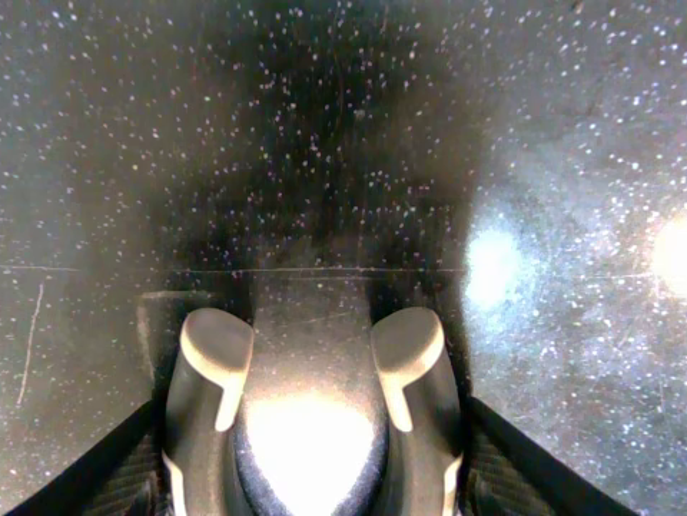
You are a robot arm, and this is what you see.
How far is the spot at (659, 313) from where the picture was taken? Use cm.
9.4 centimetres
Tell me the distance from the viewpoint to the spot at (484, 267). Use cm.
8.6 centimetres
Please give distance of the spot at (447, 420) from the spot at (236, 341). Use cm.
3.8 centimetres
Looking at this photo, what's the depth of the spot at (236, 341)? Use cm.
8.0 centimetres
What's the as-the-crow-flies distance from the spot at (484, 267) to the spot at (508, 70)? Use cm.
3.3 centimetres
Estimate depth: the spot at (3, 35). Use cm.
6.6 centimetres
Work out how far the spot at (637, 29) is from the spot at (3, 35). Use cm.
9.7 centimetres
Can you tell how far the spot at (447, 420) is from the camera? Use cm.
8.0 centimetres
